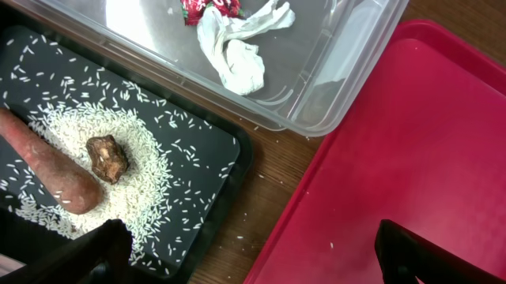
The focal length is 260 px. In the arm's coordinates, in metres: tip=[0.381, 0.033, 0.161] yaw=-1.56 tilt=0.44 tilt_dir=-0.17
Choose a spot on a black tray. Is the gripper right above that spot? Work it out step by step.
Black tray: at (213, 142)
Where the gripper would land: (237, 172)
Offset right in the image ≈ -0.024 m
Offset up in the image ≈ 0.030 m
Image right, in the arm's axes = (cos(yaw), sin(yaw)) = (cos(-1.56), sin(-1.56)) = (0.011, -1.000)
Image up, in the arm's axes = (-sin(yaw), cos(yaw)) = (1.000, 0.011)
Move = offset right × image right + offset up × image up = -0.024 × (0.011, -1.000) + 0.030 × (1.000, 0.011) = (0.030, 0.024) m
Goal = tip + move = (0.381, 0.033) + (0.030, 0.024) = (0.411, 0.057) m
Length of the move = √(0.030² + 0.024²) = 0.038 m
Lined up (within 0.02 m)? 0.038 ≥ 0.02, so no
